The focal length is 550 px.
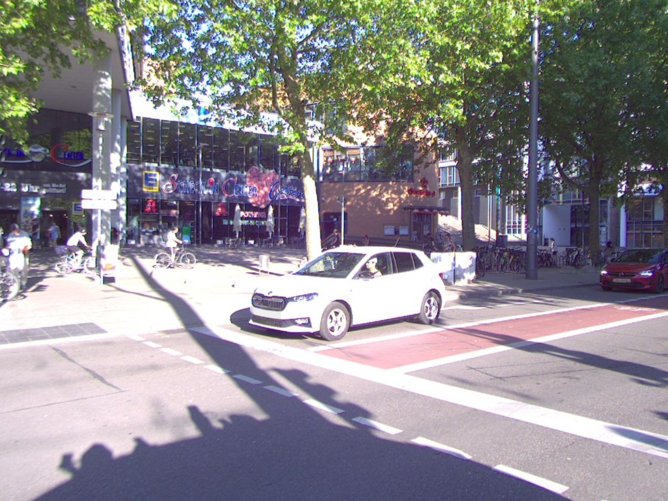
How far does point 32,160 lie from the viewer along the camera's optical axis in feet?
111

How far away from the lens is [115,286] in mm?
16410

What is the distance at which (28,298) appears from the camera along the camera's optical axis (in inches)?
489

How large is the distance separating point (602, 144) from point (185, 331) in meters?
28.7

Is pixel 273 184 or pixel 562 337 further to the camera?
pixel 273 184

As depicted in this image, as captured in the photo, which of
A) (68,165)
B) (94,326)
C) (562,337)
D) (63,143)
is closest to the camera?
(562,337)

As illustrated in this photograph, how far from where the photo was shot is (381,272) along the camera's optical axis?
381 inches

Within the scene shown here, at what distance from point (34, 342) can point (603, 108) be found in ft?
102

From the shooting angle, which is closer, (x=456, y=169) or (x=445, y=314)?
(x=445, y=314)

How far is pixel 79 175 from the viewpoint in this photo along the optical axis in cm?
3386

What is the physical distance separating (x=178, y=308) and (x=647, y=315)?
9.67 meters

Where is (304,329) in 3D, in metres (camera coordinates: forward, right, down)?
(8.54, -0.46, 1.17)

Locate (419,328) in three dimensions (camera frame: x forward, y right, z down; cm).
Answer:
(972, 151, 132)

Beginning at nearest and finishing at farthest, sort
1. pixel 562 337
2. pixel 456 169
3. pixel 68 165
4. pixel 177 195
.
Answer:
pixel 562 337, pixel 456 169, pixel 68 165, pixel 177 195

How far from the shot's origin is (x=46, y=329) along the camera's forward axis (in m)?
9.09

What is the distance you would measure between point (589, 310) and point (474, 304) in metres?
2.49

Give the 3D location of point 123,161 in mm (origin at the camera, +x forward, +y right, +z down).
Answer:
(39442, -15348, -6242)

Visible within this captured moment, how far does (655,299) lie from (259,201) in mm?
37038

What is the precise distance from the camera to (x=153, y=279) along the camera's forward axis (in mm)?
18769

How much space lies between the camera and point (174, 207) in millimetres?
42933

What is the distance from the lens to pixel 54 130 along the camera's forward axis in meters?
42.2

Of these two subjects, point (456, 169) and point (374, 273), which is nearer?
point (374, 273)

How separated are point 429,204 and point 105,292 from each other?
1557 inches
